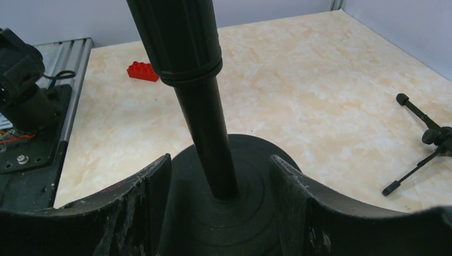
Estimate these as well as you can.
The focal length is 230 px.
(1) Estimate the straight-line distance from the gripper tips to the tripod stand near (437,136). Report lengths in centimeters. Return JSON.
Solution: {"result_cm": 33.8}
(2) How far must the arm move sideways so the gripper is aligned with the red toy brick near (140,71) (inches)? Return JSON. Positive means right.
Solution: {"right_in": -6.7}
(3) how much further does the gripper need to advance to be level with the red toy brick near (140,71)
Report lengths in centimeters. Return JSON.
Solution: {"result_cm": 31.3}
